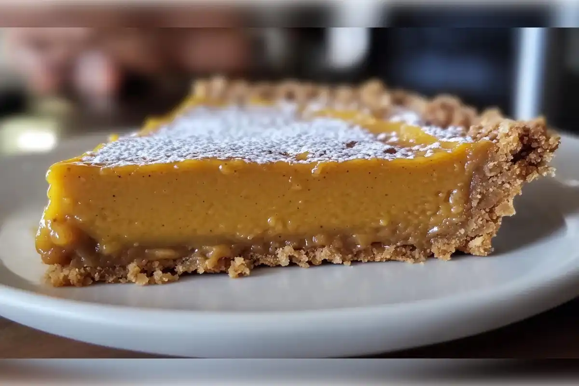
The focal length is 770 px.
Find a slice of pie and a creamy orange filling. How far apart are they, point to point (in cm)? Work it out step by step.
Slice of pie: pixel (287, 183), depth ≈ 17.4 cm
Creamy orange filling: pixel (258, 201), depth ≈ 17.5 cm
Gap across the image ≈ 0.8 cm
Depth gap = 17.5 - 17.4 = 0.1 cm
Distance = sqrt(gap across the image^2 + depth gap^2) = sqrt(0.8^2 + 0.1^2) = 0.8 cm
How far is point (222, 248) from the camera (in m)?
0.173
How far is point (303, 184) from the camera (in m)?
0.175
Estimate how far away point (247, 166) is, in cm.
17.2
